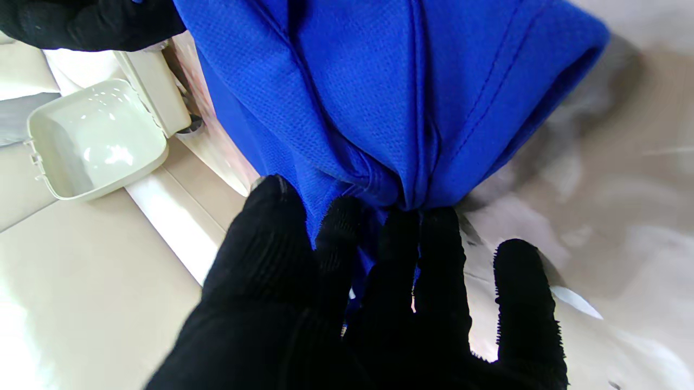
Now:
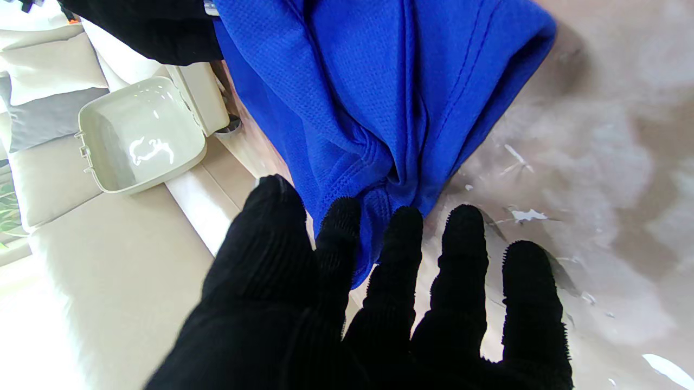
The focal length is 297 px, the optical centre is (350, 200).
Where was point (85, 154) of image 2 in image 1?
[36, 161]
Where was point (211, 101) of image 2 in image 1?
[170, 101]
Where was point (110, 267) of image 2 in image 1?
[68, 277]
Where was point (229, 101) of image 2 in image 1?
[189, 101]
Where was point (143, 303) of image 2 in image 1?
[106, 311]
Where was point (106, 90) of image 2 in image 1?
[57, 94]
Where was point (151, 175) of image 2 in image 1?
[110, 180]
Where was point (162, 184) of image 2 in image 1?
[122, 188]
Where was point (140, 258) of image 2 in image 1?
[100, 265]
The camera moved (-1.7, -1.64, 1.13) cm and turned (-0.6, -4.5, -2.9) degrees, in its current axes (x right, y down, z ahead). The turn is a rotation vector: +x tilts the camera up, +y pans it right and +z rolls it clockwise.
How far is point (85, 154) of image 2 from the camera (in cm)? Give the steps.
Match in image 1: (36, 161)
Lens distortion: small
Without the rotation = (36, 161) rotated by (0.6, 4.5, 2.9) degrees = (83, 147)
Shift in y = 147 - 154 = -7 px, too small to triangulate
Depth by eye: about 54.0 cm
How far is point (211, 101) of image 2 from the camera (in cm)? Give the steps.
Match in image 1: (170, 101)
Lens distortion: small
Without the rotation = (170, 101) rotated by (0.6, 4.5, 2.9) degrees = (205, 94)
Shift in y = 94 - 101 = -7 px, too small to triangulate
Depth by eye: about 50.0 cm
